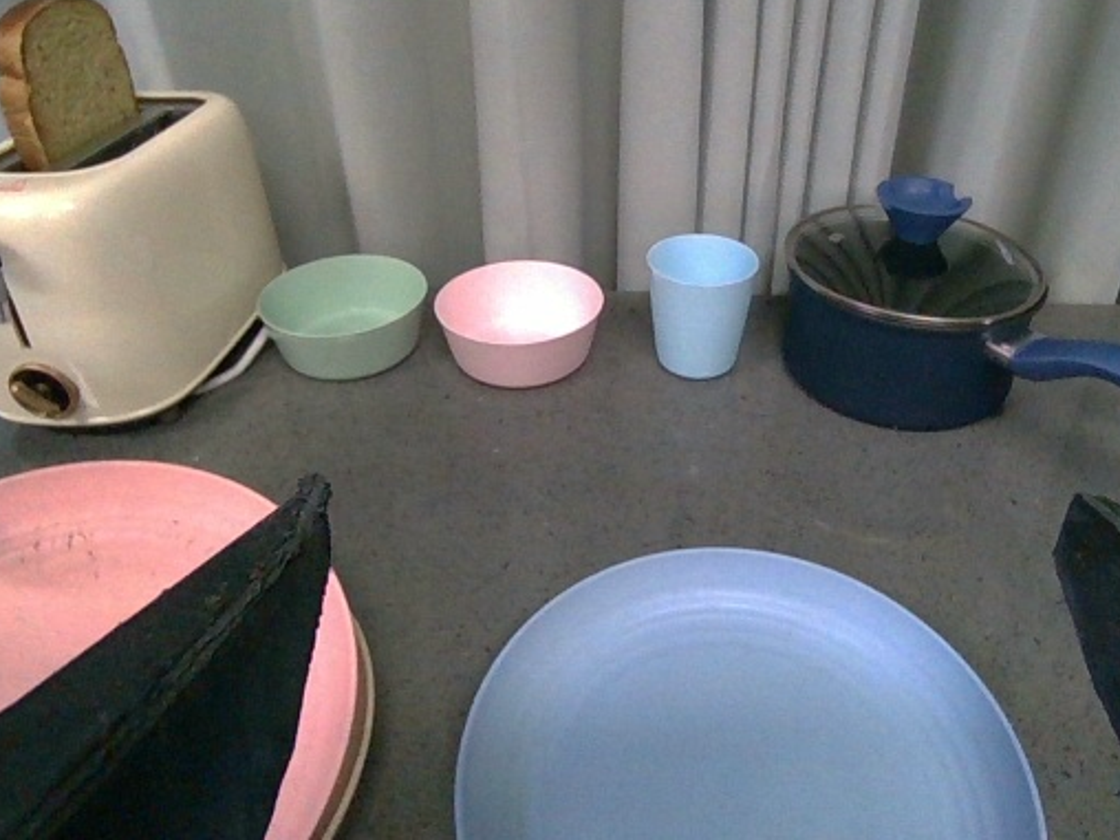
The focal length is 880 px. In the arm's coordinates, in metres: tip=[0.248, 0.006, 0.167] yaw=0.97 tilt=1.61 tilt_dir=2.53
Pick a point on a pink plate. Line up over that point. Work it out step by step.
Pink plate: pixel (54, 554)
Spot straight below the gripper: below the image
Gap right in the image ≈ -0.282 m
Gap up in the image ≈ 0.237 m
Image right, in the arm's axes = (cos(yaw), sin(yaw)) = (cos(0.97), sin(0.97)) = (0.565, 0.825)
Image up, in the arm's axes = (-sin(yaw), cos(yaw)) = (-0.825, 0.565)
Move = gap right × image right + gap up × image up = -0.282 × (0.565, 0.825) + 0.237 × (-0.825, 0.565) = (-0.355, -0.099) m
New position = tip + move = (0.248, 0.006) + (-0.355, -0.099) = (-0.107, -0.093) m
Length of the move = √((-0.355)² + (-0.099)²) = 0.369 m
Lined up before moving (within 0.02 m)? 0.369 ≥ 0.02, so no
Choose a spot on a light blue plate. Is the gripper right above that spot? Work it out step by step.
Light blue plate: pixel (726, 695)
Spot straight below the gripper: below the image
Gap right in the image ≈ 0.034 m
Gap up in the image ≈ 0.187 m
Image right, in the arm's axes = (cos(yaw), sin(yaw)) = (cos(0.97), sin(0.97)) = (0.565, 0.825)
Image up, in the arm's axes = (-sin(yaw), cos(yaw)) = (-0.825, 0.565)
Move = gap right × image right + gap up × image up = 0.034 × (0.565, 0.825) + 0.187 × (-0.825, 0.565) = (-0.135, 0.134) m
New position = tip + move = (0.248, 0.006) + (-0.135, 0.134) = (0.113, 0.140) m
Length of the move = √((-0.135)² + 0.134²) = 0.190 m
Lined up (within 0.02 m)? 0.190 ≥ 0.02, so no
